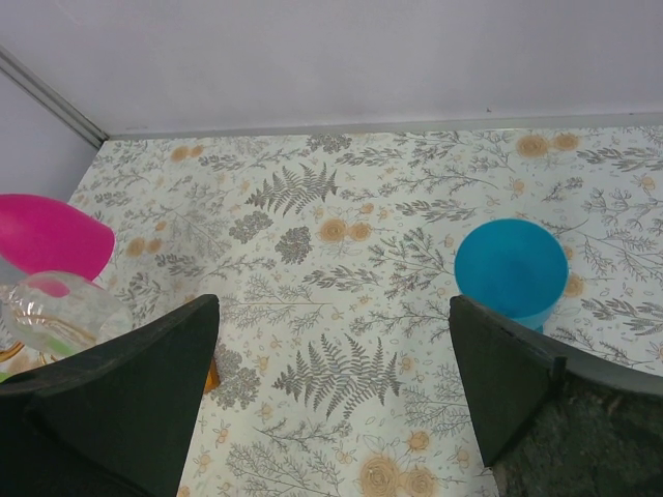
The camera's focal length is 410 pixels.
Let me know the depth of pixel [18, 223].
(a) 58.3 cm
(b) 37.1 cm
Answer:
(b) 37.1 cm
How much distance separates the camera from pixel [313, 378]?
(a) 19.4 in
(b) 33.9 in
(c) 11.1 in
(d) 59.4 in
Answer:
(a) 19.4 in
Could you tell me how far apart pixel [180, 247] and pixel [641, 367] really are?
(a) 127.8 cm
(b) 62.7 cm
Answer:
(b) 62.7 cm
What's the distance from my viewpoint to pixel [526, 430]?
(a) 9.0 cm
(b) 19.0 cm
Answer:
(a) 9.0 cm
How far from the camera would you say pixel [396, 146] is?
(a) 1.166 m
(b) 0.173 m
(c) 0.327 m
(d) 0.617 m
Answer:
(d) 0.617 m
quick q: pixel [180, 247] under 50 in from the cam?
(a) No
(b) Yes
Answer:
(b) Yes
